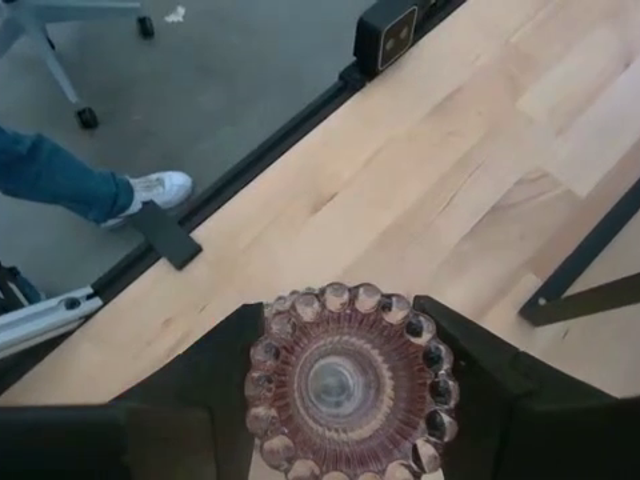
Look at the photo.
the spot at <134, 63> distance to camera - 1409 millimetres
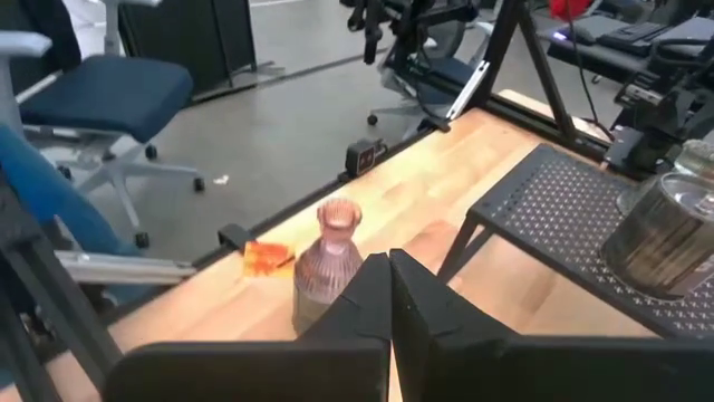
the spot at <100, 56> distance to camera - 1435 millimetres
